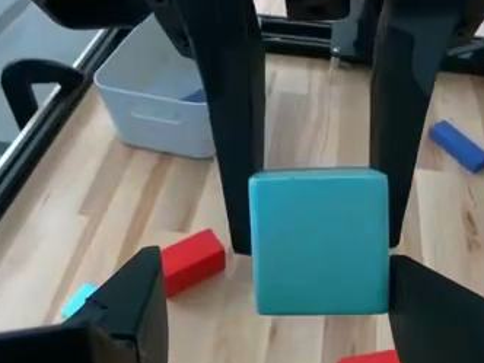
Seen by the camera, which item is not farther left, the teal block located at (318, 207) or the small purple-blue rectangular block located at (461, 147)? the small purple-blue rectangular block
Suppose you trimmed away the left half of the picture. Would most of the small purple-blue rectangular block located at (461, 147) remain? yes
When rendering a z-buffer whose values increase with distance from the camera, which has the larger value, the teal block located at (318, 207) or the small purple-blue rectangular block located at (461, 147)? the small purple-blue rectangular block
